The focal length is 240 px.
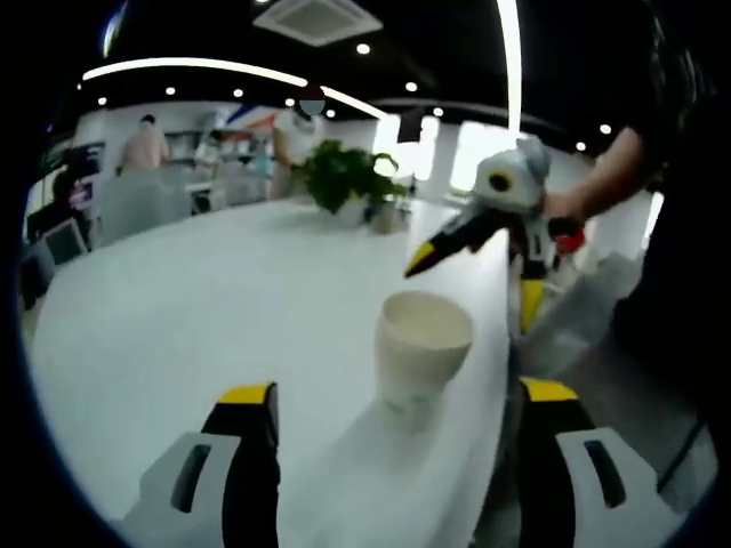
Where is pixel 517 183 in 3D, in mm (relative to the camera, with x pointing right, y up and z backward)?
(127, 97, -205)

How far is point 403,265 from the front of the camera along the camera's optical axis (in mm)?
572

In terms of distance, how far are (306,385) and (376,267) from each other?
34.4 centimetres

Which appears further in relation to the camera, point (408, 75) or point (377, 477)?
point (408, 75)

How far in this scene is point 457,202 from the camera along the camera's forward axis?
318.6 cm

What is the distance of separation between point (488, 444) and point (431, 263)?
201mm

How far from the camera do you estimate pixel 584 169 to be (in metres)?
3.415

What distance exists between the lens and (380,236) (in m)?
0.771

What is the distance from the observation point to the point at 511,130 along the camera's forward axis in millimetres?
3813

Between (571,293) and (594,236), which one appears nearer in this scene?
(571,293)

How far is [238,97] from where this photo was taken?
10.175 ft

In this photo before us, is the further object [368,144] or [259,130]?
[368,144]

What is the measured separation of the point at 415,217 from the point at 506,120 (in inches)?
178.81

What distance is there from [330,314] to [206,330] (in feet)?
0.622

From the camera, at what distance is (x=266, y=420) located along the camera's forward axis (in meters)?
0.070

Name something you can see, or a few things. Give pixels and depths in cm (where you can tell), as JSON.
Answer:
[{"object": "single white paper cup", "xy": [423, 343]}, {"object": "white table", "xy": [205, 309], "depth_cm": 29.3}, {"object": "potted plant", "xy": [340, 178], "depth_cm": 69.8}]

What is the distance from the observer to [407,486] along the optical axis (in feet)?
0.469

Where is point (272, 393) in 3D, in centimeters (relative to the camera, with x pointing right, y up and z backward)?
(-5.3, -5.1, -9.1)
